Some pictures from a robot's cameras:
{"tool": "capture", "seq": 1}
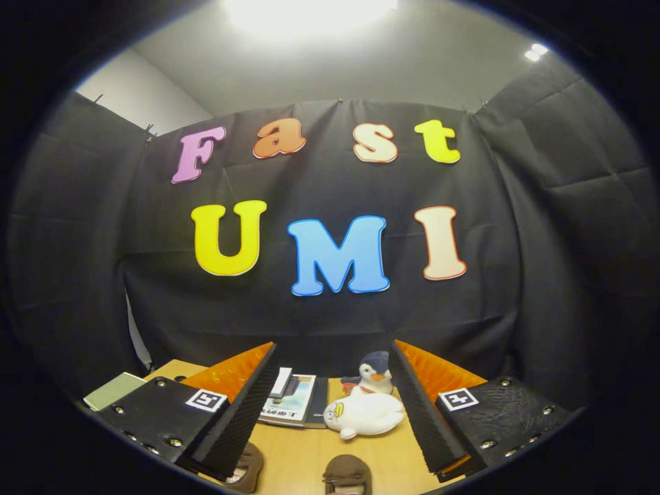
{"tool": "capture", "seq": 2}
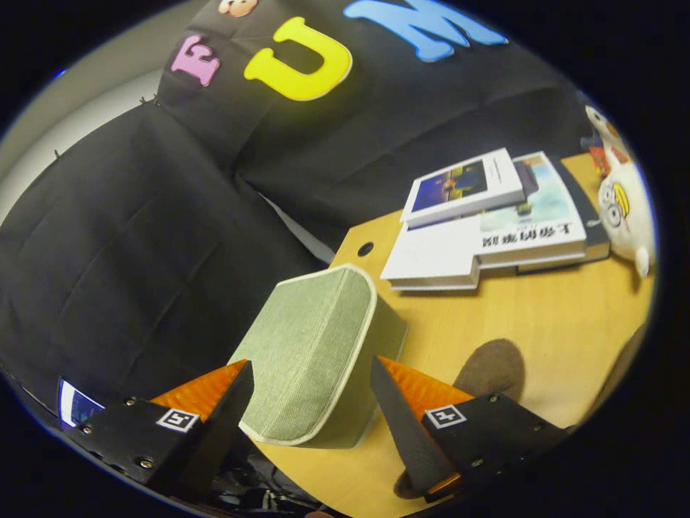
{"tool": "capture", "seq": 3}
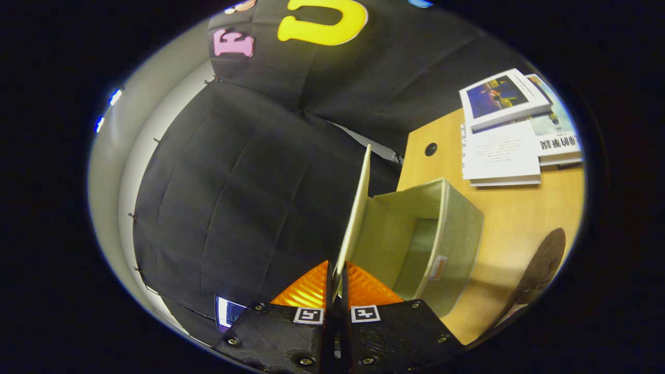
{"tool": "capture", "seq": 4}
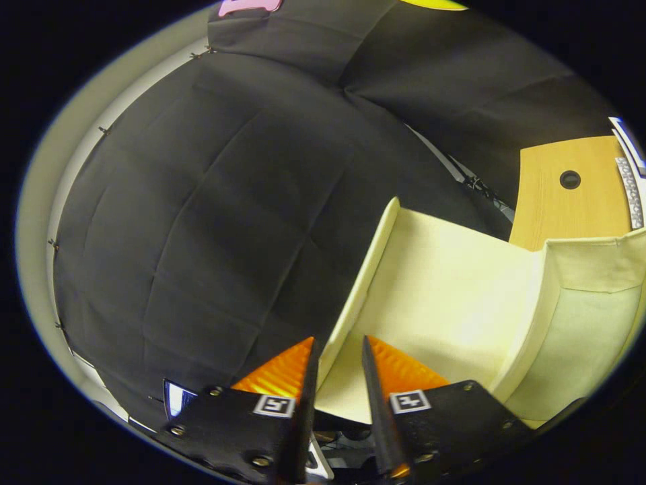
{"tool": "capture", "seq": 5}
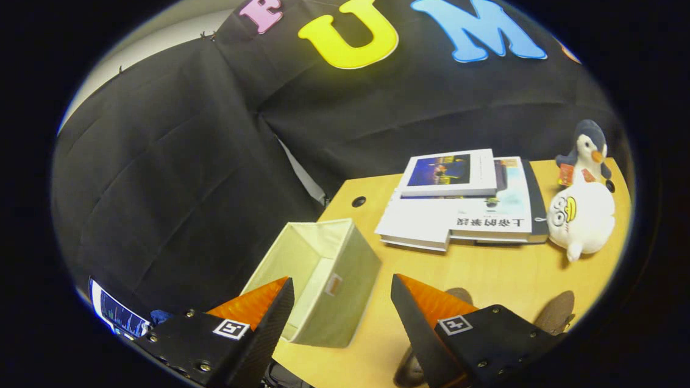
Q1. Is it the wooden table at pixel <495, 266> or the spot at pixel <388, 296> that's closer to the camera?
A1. the wooden table at pixel <495, 266>

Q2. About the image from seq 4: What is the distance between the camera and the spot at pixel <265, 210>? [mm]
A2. approx. 596 mm

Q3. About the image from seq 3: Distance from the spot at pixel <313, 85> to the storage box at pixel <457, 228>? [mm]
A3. approx. 839 mm

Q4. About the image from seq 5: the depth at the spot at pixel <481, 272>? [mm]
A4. approx. 294 mm

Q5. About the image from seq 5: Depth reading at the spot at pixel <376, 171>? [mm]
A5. approx. 849 mm

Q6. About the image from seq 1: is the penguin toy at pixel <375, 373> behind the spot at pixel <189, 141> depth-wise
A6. no

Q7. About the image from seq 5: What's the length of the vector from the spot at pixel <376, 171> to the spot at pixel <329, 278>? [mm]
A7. approx. 645 mm

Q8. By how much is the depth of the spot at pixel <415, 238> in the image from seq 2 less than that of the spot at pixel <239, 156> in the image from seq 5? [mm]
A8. 440 mm

